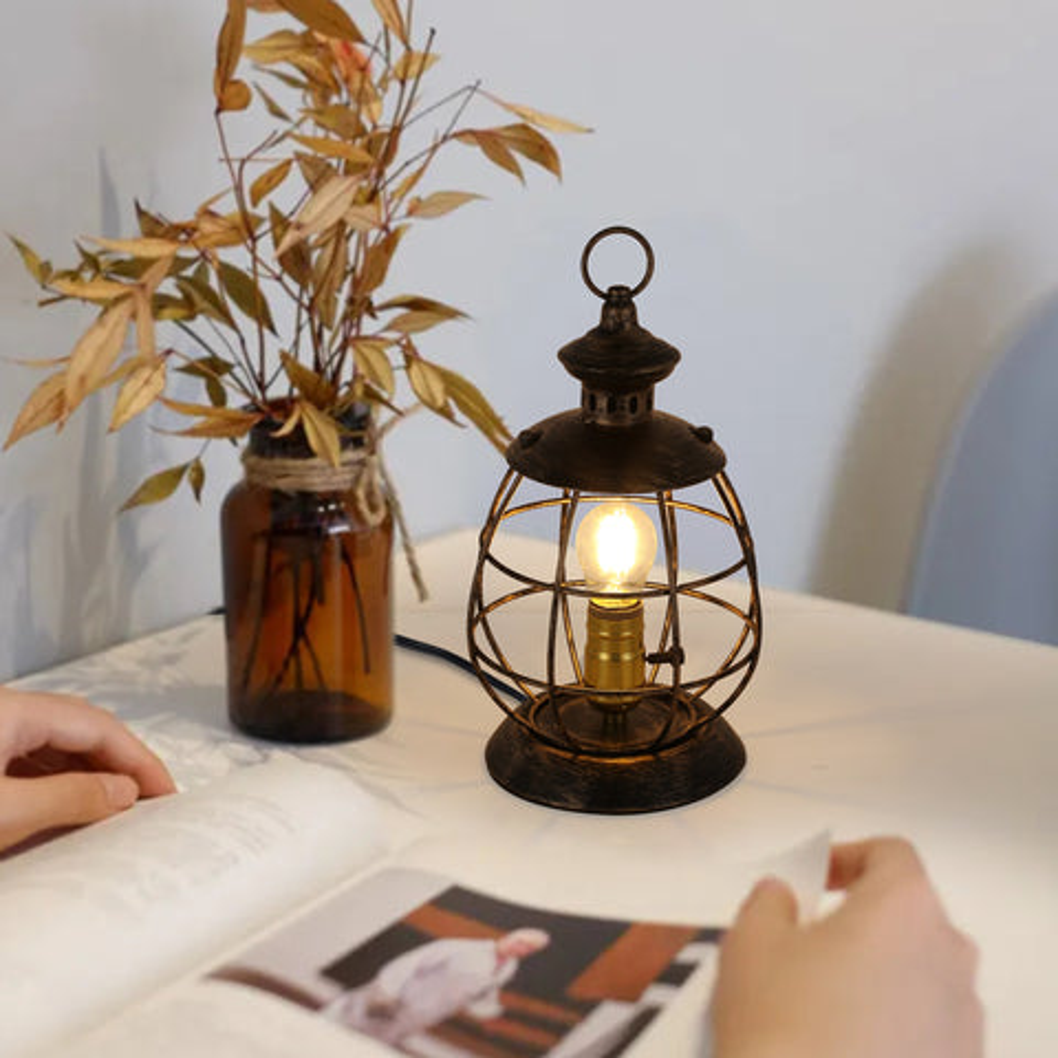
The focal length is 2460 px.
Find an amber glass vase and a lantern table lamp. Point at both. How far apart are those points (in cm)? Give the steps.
Amber glass vase: at (307, 594), depth: about 121.4 cm
Lantern table lamp: at (618, 589), depth: about 120.0 cm
Gap in the image plane: about 15.3 cm
Depth gap = 121.4 - 120.0 = 1.4 cm
Straight-line distance = sqrt(gap in the image plane^2 + depth gap^2) = sqrt(15.3^2 + 1.4^2) = 15.4 cm
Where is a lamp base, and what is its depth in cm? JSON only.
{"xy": [613, 772], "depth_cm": 117.0}
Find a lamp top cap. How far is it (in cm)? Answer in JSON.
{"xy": [618, 333], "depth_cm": 114.7}
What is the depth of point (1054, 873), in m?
1.104
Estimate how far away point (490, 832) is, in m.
1.136
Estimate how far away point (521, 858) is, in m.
1.106
